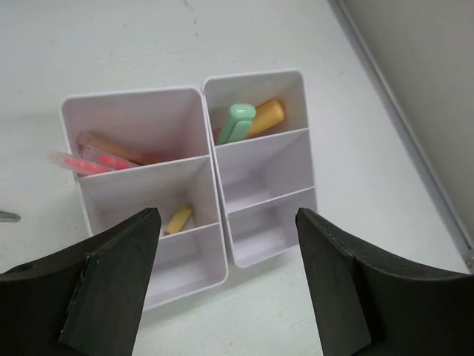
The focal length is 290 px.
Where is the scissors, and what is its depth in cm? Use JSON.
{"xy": [5, 216], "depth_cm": 26.4}
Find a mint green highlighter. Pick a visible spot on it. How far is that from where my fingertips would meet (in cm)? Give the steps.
Where the fingertips would meet: pixel (227, 214), depth ~ 14.9 cm
Mint green highlighter: pixel (239, 122), depth ~ 23.7 cm
Ahead = object depth - fingertip depth = 23.7 - 14.9 = 8.8 cm
Right of the fingertips ~ 0.6 cm
Down from the fingertips ~ -6.5 cm
Distance = sqrt(ahead**2 + right**2 + down**2) = sqrt(8.8**2 + 0.6**2 + (-6.5)**2) = 11.0 cm
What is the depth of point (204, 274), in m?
0.304
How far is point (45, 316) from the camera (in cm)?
6.3
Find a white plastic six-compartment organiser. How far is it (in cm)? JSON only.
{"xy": [254, 182], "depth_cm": 35.2}
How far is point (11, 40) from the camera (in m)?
0.314
